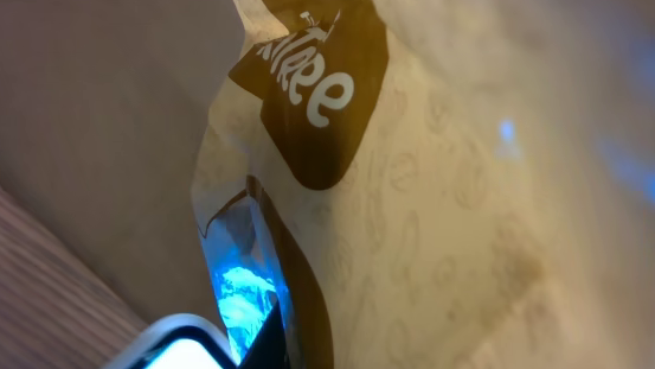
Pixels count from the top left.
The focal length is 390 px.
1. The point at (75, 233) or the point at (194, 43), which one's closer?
point at (194, 43)
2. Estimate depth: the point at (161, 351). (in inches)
7.4
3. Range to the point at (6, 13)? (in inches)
9.8
